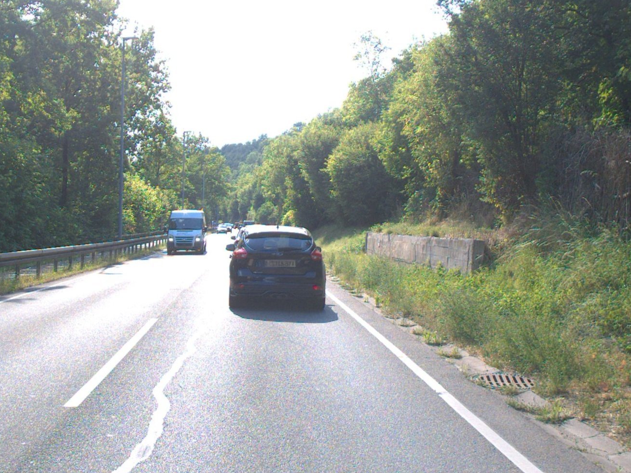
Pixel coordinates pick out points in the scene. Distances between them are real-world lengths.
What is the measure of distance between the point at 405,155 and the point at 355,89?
703 inches

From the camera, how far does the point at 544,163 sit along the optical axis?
1789 cm

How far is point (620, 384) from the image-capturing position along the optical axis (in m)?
7.68

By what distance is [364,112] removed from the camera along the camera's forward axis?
53.7 meters

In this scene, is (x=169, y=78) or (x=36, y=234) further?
(x=169, y=78)

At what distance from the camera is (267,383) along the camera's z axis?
7486mm

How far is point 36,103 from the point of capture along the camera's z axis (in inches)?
1227

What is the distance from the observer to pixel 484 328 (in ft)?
33.8

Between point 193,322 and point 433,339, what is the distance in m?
3.68

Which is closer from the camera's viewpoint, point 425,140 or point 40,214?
point 425,140

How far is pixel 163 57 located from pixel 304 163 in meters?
12.1

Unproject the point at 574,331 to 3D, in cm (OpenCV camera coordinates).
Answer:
(339, 119, 1050)

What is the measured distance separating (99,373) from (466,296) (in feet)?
21.7

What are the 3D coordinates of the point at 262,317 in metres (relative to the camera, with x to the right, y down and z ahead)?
(-0.85, 1.25, 12.61)

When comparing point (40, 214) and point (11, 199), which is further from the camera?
point (40, 214)

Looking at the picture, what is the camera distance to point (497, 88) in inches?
726

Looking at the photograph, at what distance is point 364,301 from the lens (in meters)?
16.1

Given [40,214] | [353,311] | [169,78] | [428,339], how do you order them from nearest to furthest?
[428,339], [353,311], [40,214], [169,78]

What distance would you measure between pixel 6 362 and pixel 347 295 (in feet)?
31.7

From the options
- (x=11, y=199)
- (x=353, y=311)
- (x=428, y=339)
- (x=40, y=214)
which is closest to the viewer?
(x=428, y=339)

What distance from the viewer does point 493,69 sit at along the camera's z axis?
59.7 feet

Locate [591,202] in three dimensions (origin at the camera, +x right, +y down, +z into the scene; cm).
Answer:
(472, -56, 1368)

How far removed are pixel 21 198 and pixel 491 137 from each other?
64.9 feet
